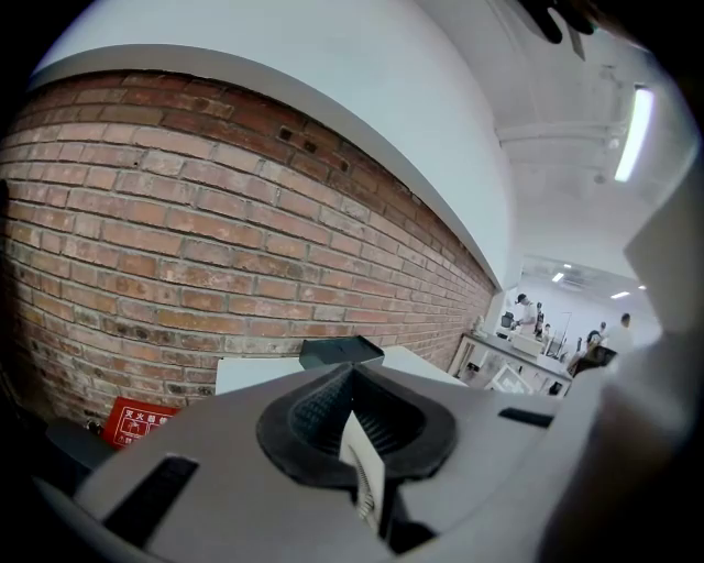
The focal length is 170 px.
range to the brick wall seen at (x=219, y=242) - 0.326 m
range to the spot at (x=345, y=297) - 0.571 m
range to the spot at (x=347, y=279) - 0.557 m
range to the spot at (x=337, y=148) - 0.428 m
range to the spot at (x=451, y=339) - 1.359 m
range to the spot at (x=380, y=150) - 0.406 m
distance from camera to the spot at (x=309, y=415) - 0.066 m
